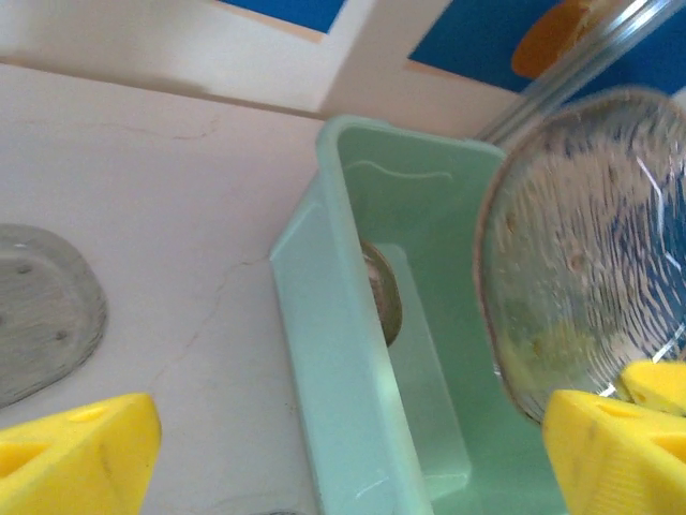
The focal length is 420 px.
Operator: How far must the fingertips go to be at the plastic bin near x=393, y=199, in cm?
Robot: ~39.6cm.
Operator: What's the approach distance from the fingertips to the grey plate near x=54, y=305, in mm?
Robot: ~230mm.
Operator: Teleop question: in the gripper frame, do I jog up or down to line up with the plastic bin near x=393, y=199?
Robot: Down.
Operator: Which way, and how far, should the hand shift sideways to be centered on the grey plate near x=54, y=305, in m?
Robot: Left by 0.249m.
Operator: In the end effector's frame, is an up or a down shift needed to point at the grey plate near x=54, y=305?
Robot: Down.
